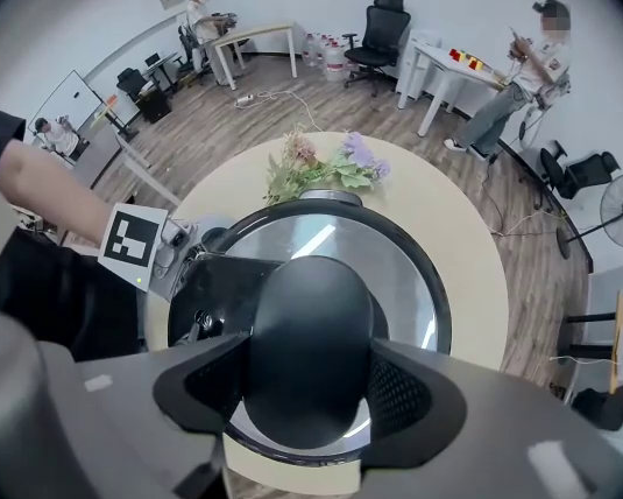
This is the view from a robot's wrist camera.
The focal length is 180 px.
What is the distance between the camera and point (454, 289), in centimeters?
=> Roughly 34.7 centimeters from the viewpoint.
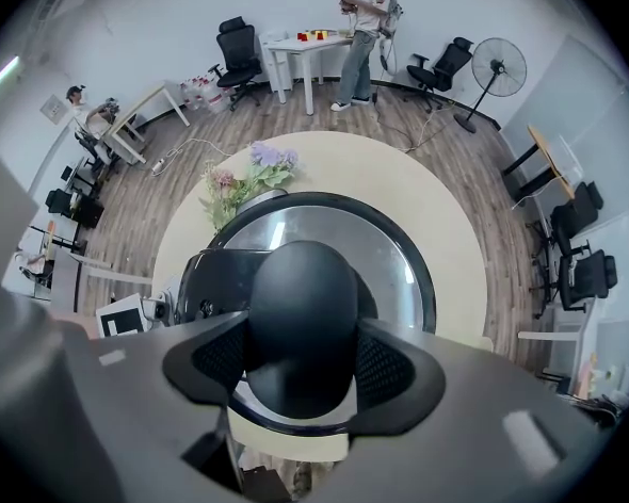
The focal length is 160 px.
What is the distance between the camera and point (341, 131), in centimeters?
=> Roughly 144.8 centimeters from the viewpoint.
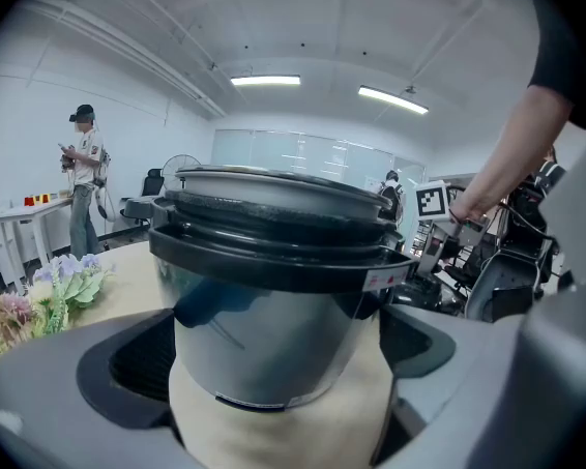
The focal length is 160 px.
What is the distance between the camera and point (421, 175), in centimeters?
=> Roughly 324.8 centimeters from the viewpoint.
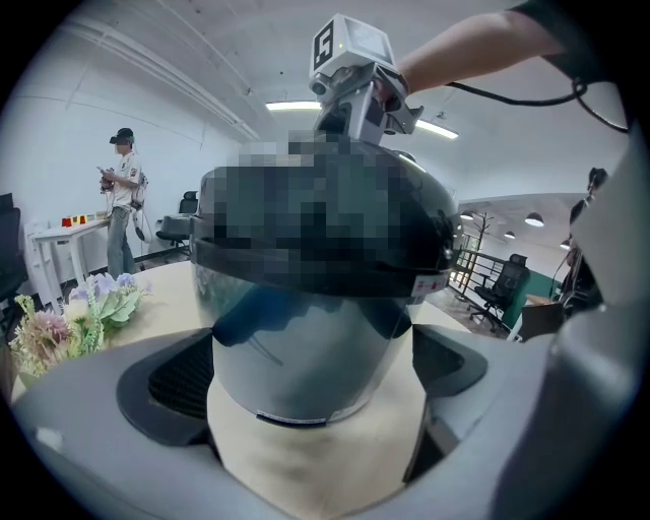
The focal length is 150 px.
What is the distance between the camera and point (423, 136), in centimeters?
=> Roughly 279.7 centimeters from the viewpoint.
